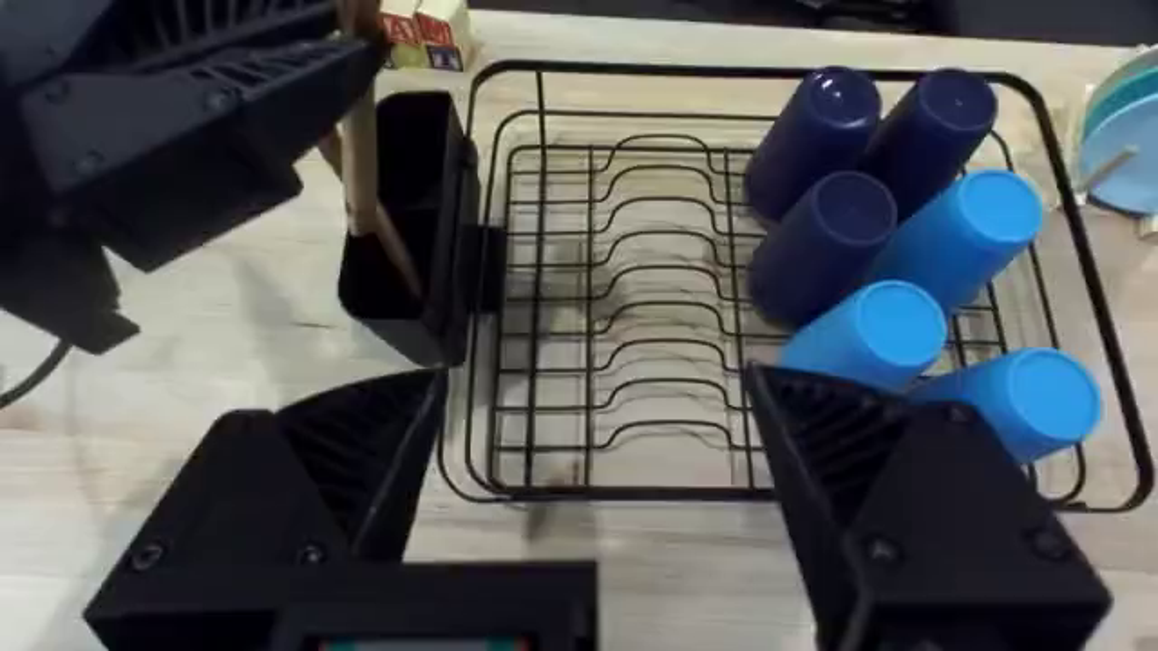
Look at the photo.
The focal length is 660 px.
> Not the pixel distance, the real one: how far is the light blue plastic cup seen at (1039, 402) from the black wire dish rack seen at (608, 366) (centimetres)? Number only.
26
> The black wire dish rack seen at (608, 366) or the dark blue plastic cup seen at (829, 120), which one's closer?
dark blue plastic cup
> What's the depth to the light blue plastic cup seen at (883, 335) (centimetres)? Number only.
36
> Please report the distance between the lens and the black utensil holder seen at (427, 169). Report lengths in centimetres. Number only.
47
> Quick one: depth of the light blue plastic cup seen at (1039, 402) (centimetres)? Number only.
35
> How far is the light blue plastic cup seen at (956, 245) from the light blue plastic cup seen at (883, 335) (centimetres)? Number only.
9
